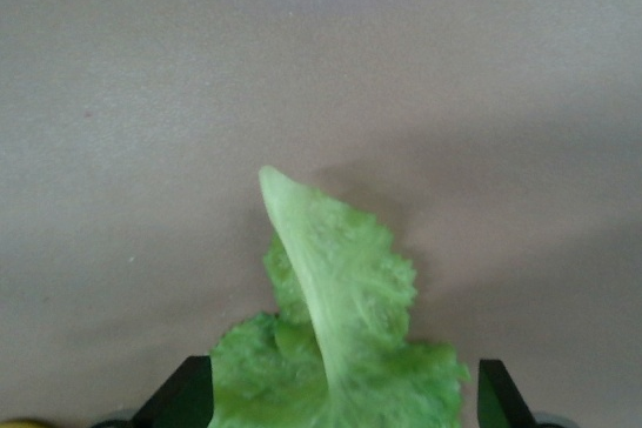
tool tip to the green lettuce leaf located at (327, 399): 2 centimeters
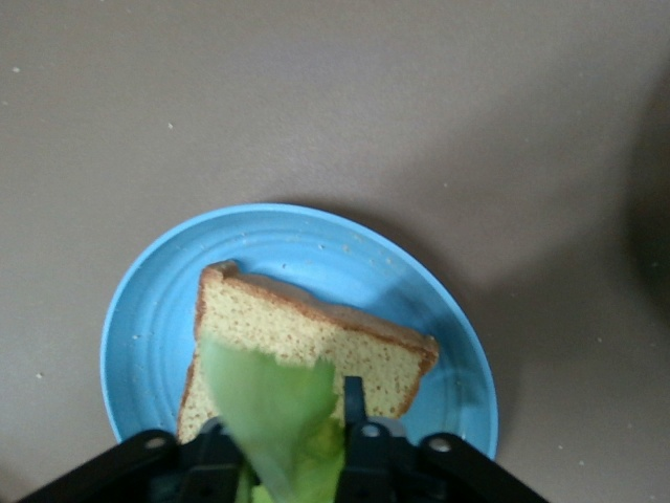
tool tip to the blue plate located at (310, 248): 7 centimeters
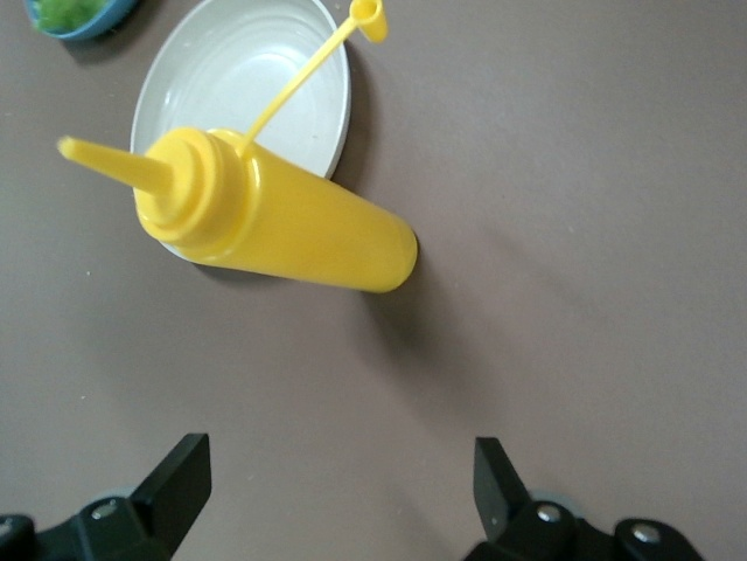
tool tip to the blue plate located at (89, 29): 45 centimeters
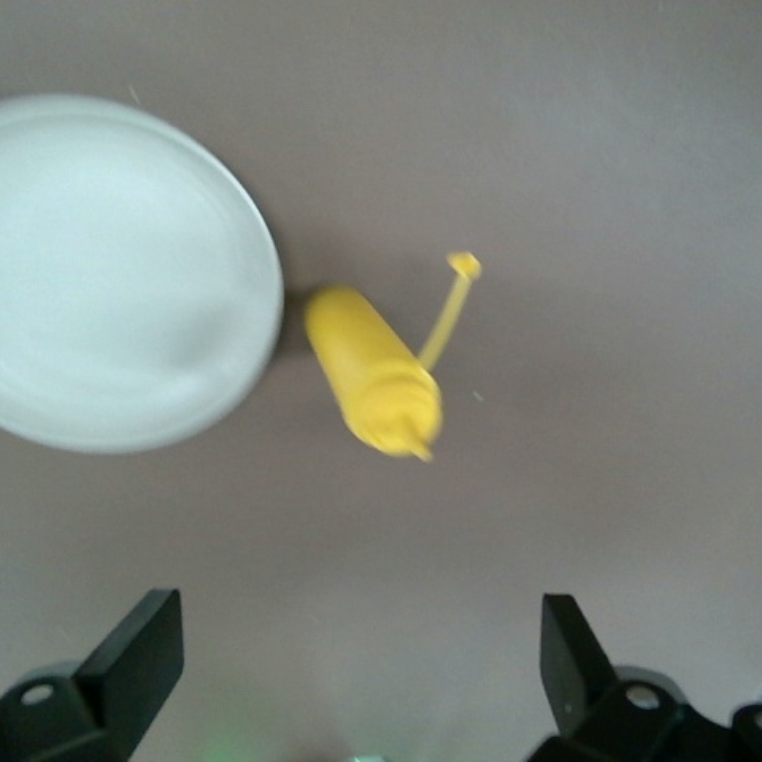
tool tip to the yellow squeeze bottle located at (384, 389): 15 centimeters
